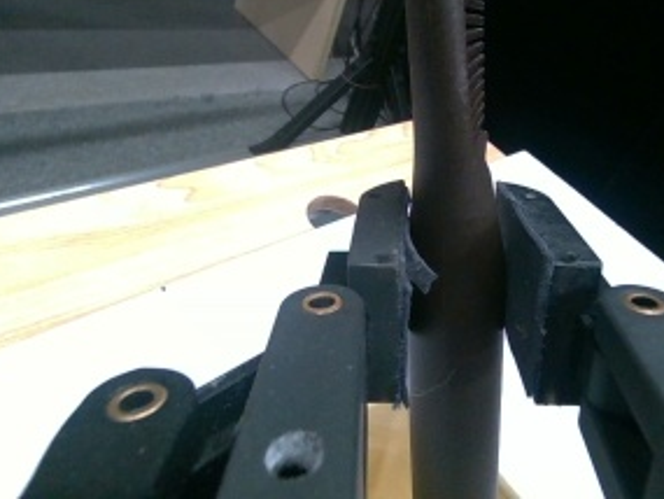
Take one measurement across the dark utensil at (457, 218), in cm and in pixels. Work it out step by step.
Real size ≈ 1.6 cm
Edge pixels: (411, 219), (497, 218)
Size in the image = √((497 - 411)² + (219 - 218)²) = 86 px
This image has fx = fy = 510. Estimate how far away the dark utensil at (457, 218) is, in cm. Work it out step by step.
Distance = focal length · real size / size in the image = 510 · 1.6 / 86 = 9.5 cm
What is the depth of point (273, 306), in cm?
29.7
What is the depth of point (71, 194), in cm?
114.5
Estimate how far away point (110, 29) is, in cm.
167.0
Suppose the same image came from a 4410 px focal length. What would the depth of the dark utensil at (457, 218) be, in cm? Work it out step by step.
Distance = focal length · real size / size in the image = 4410 · 1.6 / 86 = 82.0 cm
